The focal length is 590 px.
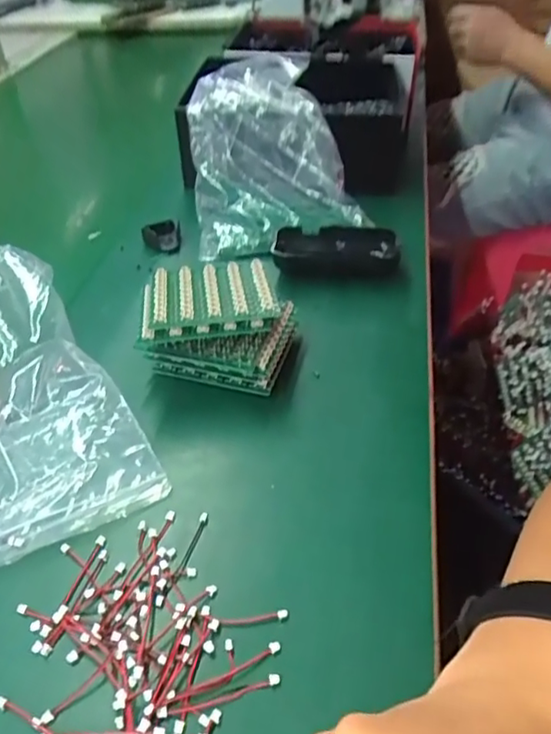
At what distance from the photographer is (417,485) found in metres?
0.36

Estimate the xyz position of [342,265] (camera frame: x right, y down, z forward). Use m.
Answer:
(0.061, -0.092, 0.537)

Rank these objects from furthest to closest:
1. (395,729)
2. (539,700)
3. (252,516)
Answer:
(252,516)
(539,700)
(395,729)

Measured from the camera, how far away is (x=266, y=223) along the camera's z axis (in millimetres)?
567

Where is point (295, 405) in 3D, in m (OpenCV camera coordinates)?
(0.014, 0.027, 0.410)

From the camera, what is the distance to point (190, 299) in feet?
1.34

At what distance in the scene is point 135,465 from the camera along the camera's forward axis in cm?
37.0

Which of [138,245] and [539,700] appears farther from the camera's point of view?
[138,245]

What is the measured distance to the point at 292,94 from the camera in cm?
59.0

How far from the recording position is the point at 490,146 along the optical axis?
3.671 feet

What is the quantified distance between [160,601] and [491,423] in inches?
26.59

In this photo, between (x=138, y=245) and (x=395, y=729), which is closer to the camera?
(x=395, y=729)

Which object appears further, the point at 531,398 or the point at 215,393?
the point at 531,398

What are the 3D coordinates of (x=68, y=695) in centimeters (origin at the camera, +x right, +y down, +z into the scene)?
(-9.7, 15.5, 27.6)

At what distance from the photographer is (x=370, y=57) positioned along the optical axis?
0.87 m

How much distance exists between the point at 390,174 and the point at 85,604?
2.304ft

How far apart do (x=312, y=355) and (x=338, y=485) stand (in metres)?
0.12

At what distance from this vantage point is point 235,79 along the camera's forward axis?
0.62 meters

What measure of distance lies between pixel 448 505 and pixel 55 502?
1.888 ft

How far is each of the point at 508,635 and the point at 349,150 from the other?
0.67m

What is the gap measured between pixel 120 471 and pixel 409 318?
26.3 cm

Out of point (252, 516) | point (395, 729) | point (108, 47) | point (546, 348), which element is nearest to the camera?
point (395, 729)

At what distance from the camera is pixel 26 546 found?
32.9 cm
